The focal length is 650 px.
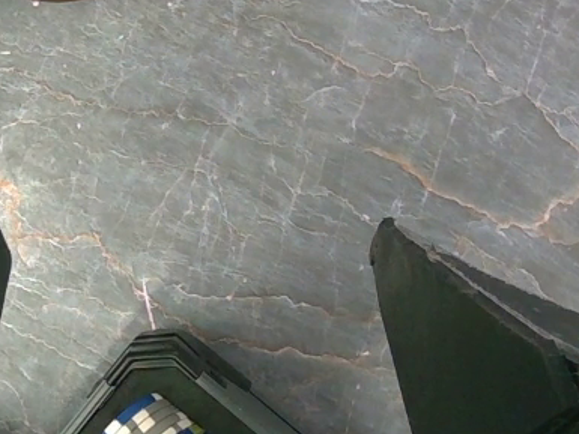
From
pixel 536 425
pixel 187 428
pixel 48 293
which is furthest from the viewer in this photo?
pixel 48 293

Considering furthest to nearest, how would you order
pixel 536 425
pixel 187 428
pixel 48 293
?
pixel 48 293, pixel 187 428, pixel 536 425

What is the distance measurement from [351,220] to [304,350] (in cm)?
6.1

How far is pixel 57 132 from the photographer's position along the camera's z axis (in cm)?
28.8

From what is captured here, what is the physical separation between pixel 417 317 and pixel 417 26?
0.672 ft

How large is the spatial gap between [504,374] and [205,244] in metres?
0.208

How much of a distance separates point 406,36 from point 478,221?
8.8 centimetres

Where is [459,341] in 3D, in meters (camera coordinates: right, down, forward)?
(0.026, 0.019, 0.109)

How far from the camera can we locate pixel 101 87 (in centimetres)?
28.9

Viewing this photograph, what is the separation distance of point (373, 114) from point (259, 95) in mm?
52

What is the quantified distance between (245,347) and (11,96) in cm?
15.8

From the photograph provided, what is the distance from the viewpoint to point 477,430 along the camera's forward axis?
104 mm

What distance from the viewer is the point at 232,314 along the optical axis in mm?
292

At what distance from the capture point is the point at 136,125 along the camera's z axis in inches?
11.43

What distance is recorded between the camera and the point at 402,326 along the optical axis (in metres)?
0.136

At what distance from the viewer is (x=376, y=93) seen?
0.298m

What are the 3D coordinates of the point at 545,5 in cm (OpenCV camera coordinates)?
(11.4, -9.6, 30.5)

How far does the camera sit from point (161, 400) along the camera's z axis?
237 mm

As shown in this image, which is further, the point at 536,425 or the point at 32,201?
the point at 32,201

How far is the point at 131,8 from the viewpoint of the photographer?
11.46 inches

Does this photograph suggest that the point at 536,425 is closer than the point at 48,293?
Yes

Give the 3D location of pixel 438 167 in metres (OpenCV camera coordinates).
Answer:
(0.065, -0.023, 0.300)

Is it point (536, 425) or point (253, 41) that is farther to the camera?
point (253, 41)
